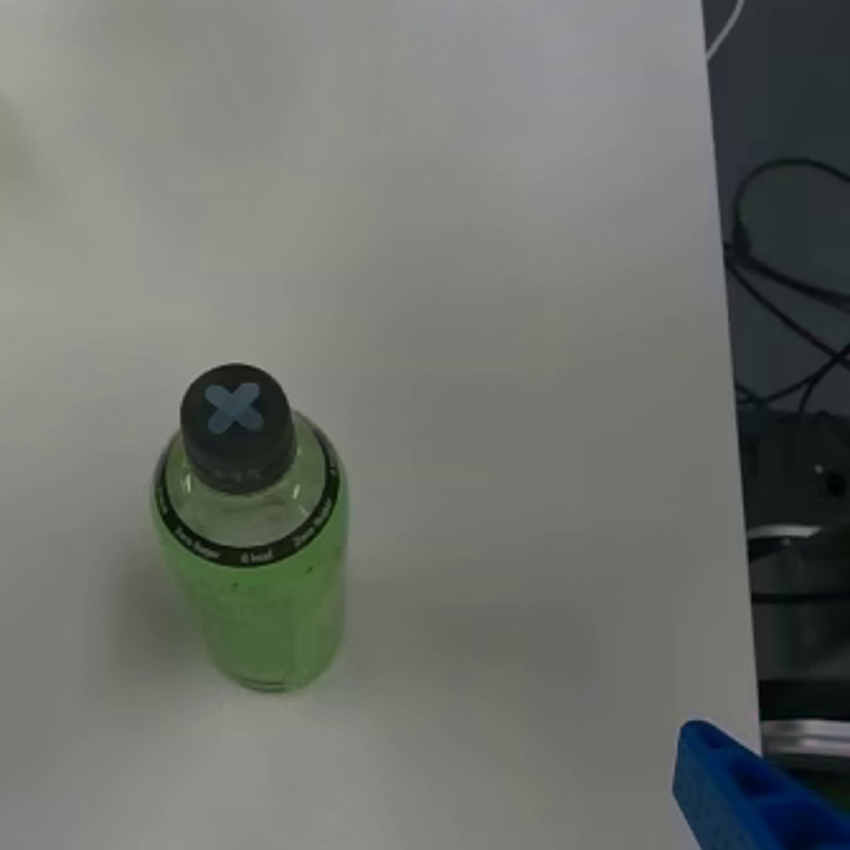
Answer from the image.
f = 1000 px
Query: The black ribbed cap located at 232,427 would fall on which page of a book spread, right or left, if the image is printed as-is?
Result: Left
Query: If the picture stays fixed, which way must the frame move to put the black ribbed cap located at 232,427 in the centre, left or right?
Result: Left
